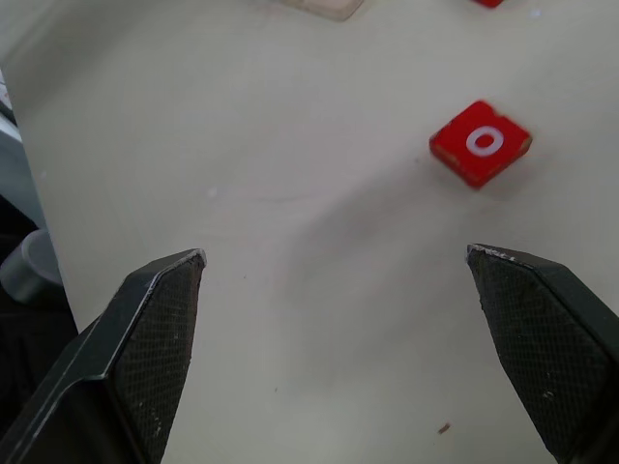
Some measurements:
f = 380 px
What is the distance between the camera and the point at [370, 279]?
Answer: 5.8 in
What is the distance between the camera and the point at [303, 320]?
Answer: 6.0 in
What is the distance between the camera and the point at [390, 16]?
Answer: 7.7 in
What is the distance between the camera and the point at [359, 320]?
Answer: 5.6 in
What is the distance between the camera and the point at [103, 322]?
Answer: 2.6 in
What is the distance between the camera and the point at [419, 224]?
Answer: 5.9 in
